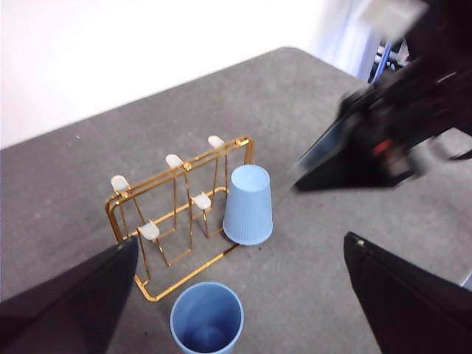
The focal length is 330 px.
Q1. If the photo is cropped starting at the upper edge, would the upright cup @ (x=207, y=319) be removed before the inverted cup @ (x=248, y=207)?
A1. no

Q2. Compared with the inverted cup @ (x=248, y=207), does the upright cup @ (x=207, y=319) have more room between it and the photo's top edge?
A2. yes

